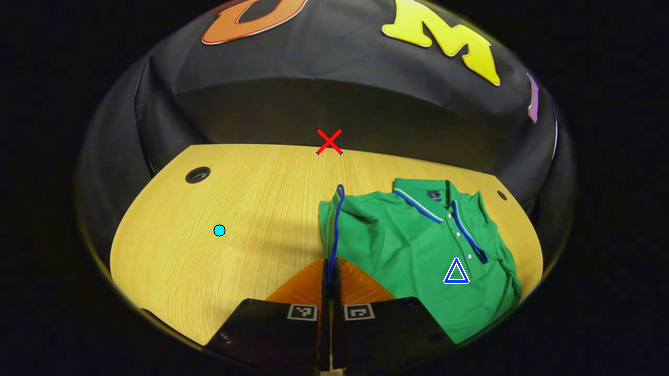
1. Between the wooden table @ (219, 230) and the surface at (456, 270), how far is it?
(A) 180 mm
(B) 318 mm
(B)
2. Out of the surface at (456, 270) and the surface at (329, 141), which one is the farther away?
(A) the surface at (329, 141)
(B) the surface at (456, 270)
(A)
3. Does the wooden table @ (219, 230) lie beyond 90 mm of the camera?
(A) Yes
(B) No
(A)
